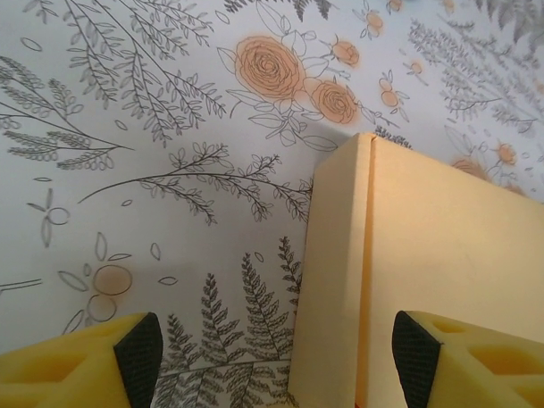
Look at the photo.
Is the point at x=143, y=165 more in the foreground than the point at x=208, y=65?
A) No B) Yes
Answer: B
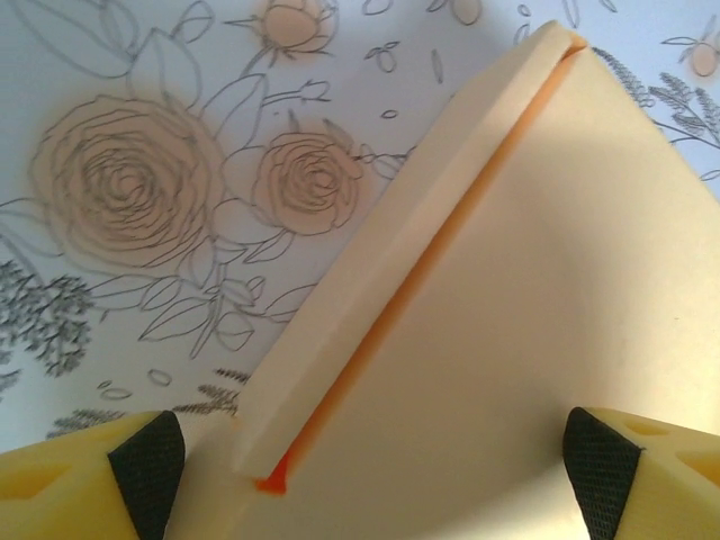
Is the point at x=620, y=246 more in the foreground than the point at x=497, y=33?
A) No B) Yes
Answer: B
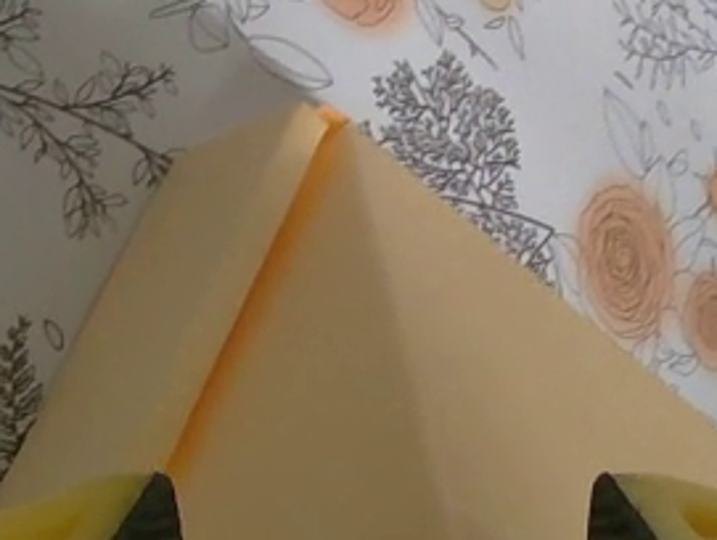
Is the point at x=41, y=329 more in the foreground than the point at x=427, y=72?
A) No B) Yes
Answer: B
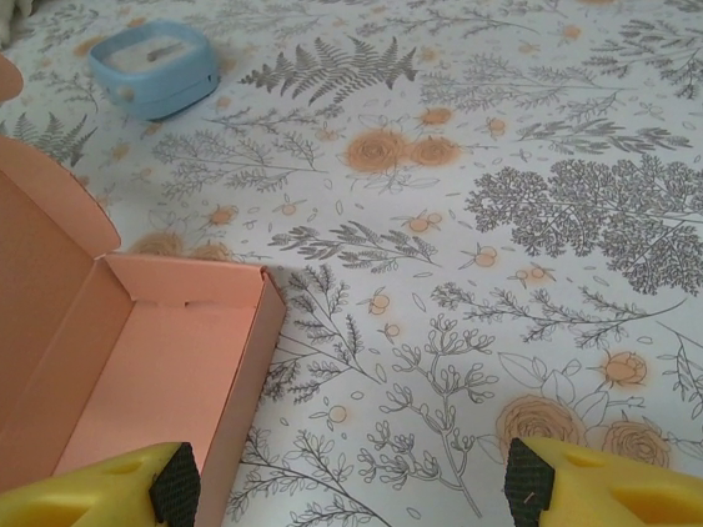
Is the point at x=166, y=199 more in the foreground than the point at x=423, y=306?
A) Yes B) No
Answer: B
